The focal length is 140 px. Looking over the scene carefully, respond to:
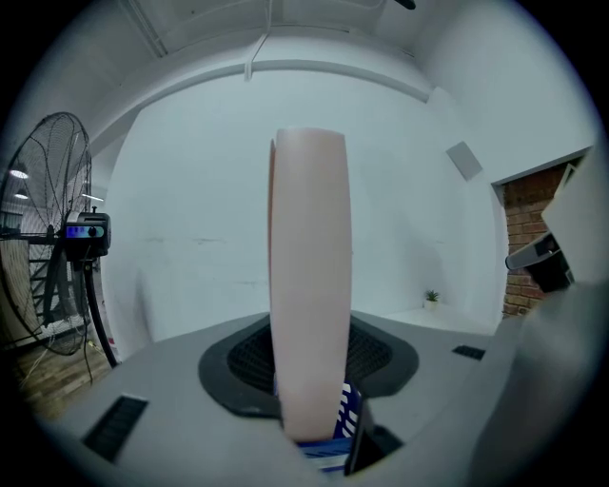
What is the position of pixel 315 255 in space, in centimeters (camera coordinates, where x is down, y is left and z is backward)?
(0.7, -0.6, -7.7)

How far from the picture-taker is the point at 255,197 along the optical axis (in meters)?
0.501

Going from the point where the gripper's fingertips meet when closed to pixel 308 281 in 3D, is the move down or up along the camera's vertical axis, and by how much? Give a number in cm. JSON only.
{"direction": "up", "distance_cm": 3.2}

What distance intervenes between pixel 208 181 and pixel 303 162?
1.993 ft

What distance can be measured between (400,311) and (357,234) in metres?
0.384

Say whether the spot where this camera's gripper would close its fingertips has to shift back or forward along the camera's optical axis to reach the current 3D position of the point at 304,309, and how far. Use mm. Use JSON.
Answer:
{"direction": "back", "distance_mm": 32}

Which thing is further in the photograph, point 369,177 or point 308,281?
point 369,177

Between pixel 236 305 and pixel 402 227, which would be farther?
pixel 402 227

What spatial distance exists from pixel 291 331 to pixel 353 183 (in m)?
0.565

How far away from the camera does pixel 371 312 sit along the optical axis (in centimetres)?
50.1

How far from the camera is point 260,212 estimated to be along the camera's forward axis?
1.639 feet

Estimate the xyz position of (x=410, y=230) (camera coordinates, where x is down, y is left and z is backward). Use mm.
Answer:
(-49, -450, -528)

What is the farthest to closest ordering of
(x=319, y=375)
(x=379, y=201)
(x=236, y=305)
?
(x=379, y=201), (x=236, y=305), (x=319, y=375)

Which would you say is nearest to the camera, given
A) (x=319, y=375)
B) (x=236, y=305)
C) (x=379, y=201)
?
(x=319, y=375)

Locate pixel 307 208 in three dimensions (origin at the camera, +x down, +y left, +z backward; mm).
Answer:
(-18, -2, -76)

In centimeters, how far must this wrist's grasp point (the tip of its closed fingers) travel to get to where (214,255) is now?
50.7

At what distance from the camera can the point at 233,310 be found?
0.477 meters

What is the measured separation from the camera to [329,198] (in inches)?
3.04

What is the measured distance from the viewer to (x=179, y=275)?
1.540ft

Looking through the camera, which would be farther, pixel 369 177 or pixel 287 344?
pixel 369 177

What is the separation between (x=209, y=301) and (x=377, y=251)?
2.211ft

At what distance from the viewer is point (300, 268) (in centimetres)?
7.7

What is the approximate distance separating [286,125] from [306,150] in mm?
646

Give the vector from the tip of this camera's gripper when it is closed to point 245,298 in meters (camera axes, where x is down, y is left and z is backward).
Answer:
(0.151, 0.225, -0.372)

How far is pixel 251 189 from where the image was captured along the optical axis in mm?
502

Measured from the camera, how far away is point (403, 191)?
53.5 centimetres

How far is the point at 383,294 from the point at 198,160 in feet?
3.175
